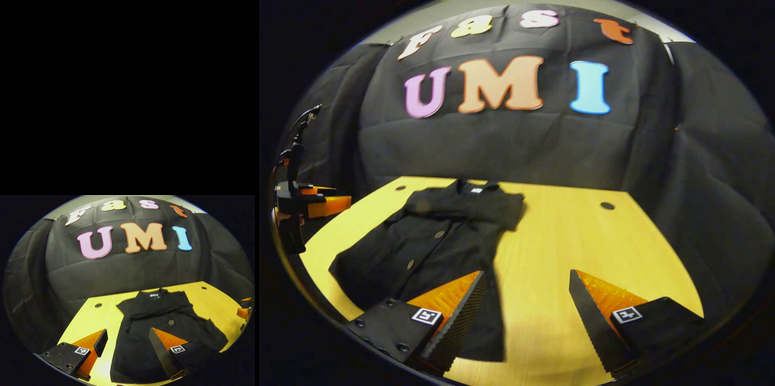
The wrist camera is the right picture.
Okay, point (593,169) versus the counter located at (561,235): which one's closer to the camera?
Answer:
The counter located at (561,235).
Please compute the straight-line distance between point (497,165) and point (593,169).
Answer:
Roughly 417 millimeters.
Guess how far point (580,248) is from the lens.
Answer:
Roughly 342 millimeters.
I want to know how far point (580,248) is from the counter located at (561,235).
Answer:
Roughly 58 millimeters.
